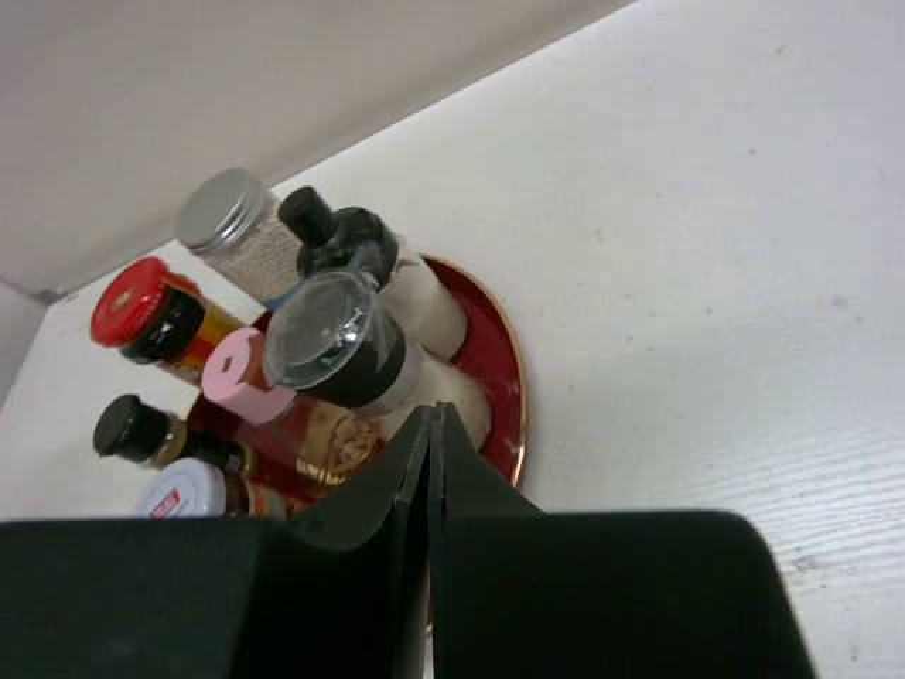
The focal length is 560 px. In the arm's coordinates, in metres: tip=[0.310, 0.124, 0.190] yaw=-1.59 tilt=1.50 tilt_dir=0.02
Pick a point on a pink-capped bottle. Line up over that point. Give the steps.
Pink-capped bottle: pixel (318, 437)
Where the gripper would land: (617, 559)
Error right in the picture ≈ -0.163 m
Error up in the picture ≈ 0.085 m
Picture right, in the arm's axes = (cos(yaw), sin(yaw)) = (cos(-1.59), sin(-1.59)) = (-0.019, -1.000)
Picture up, in the arm's axes = (-sin(yaw), cos(yaw)) = (1.000, -0.019)
Move = error right × picture right + error up × picture up = -0.163 × (-0.019, -1.000) + 0.085 × (1.000, -0.019) = (0.088, 0.161) m
Goal = tip + move = (0.310, 0.124) + (0.088, 0.161) = (0.398, 0.285) m
Distance to move = √(0.088² + 0.161²) = 0.183 m
Lined up before moving (within 0.02 m)? 0.183 ≥ 0.02, so no
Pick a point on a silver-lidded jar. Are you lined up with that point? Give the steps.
Silver-lidded jar: pixel (228, 225)
Where the gripper would land: (617, 559)
Error right in the picture ≈ -0.144 m
Error up in the picture ≈ 0.162 m
Picture right, in the arm's axes = (cos(yaw), sin(yaw)) = (cos(-1.59), sin(-1.59)) = (-0.019, -1.000)
Picture up, in the arm's axes = (-sin(yaw), cos(yaw)) = (1.000, -0.019)
Move = error right × picture right + error up × picture up = -0.144 × (-0.019, -1.000) + 0.162 × (1.000, -0.019) = (0.165, 0.141) m
Goal = tip + move = (0.310, 0.124) + (0.165, 0.141) = (0.475, 0.265) m
Distance to move = √(0.165² + 0.141²) = 0.217 m
Lined up (within 0.02 m)? 0.217 ≥ 0.02, so no
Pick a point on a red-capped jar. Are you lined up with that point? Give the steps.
Red-capped jar: pixel (152, 314)
Where the gripper would land: (617, 559)
Error right in the picture ≈ -0.226 m
Error up in the picture ≈ 0.144 m
Picture right, in the arm's axes = (cos(yaw), sin(yaw)) = (cos(-1.59), sin(-1.59)) = (-0.019, -1.000)
Picture up, in the arm's axes = (-sin(yaw), cos(yaw)) = (1.000, -0.019)
Move = error right × picture right + error up × picture up = -0.226 × (-0.019, -1.000) + 0.144 × (1.000, -0.019) = (0.148, 0.223) m
Goal = tip + move = (0.310, 0.124) + (0.148, 0.223) = (0.458, 0.347) m
Distance to move = √(0.148² + 0.223²) = 0.268 m
Lined up (within 0.02 m)? 0.268 ≥ 0.02, so no
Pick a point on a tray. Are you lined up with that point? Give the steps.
Tray: pixel (488, 357)
Where the gripper would land: (617, 559)
Error right in the picture ≈ -0.059 m
Error up in the picture ≈ 0.132 m
Picture right, in the arm's axes = (cos(yaw), sin(yaw)) = (cos(-1.59), sin(-1.59)) = (-0.019, -1.000)
Picture up, in the arm's axes = (-sin(yaw), cos(yaw)) = (1.000, -0.019)
Move = error right × picture right + error up × picture up = -0.059 × (-0.019, -1.000) + 0.132 × (1.000, -0.019) = (0.133, 0.056) m
Goal = tip + move = (0.310, 0.124) + (0.133, 0.056) = (0.443, 0.180) m
Distance to move = √(0.133² + 0.056²) = 0.144 m
Lined up (within 0.02 m)? 0.144 ≥ 0.02, so no
